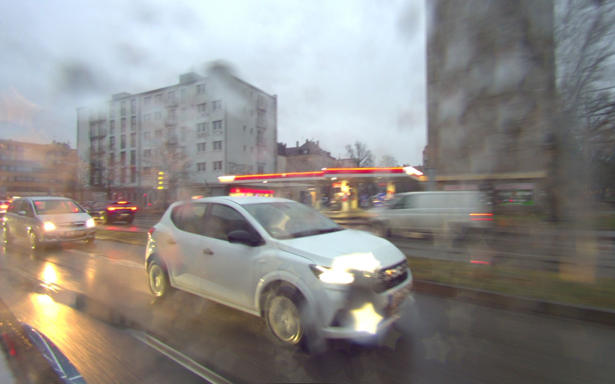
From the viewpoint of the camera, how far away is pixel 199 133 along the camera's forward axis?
46.0 metres

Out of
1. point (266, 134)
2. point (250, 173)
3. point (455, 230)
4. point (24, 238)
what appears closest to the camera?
point (24, 238)

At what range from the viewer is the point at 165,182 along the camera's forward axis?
38.8 metres

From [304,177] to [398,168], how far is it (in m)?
10.6

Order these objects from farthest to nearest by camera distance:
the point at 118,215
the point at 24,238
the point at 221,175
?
the point at 221,175 → the point at 118,215 → the point at 24,238

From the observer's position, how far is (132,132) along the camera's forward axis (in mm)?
52880

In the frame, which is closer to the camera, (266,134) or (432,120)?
(432,120)

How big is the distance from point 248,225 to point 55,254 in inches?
264

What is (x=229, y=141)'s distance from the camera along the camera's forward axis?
44160 millimetres

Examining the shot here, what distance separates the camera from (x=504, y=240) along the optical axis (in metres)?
11.6

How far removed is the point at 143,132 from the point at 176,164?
29.6ft

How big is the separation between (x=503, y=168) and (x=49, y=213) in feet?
131

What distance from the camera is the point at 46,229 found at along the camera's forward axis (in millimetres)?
10120

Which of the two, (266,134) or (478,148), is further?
(266,134)

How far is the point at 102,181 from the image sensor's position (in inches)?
2219

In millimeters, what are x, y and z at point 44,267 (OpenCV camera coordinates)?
(-8110, 2326, 10021)

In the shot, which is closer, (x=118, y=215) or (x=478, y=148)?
(x=118, y=215)

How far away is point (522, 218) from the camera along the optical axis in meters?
18.8

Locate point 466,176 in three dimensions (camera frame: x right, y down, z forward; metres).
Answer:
(18.99, -1.65, 37.13)

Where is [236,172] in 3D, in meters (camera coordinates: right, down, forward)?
(-9.41, -2.57, 45.23)

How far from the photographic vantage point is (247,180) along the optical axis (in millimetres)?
39928

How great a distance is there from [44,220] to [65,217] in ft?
1.74

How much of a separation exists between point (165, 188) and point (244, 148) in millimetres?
12971
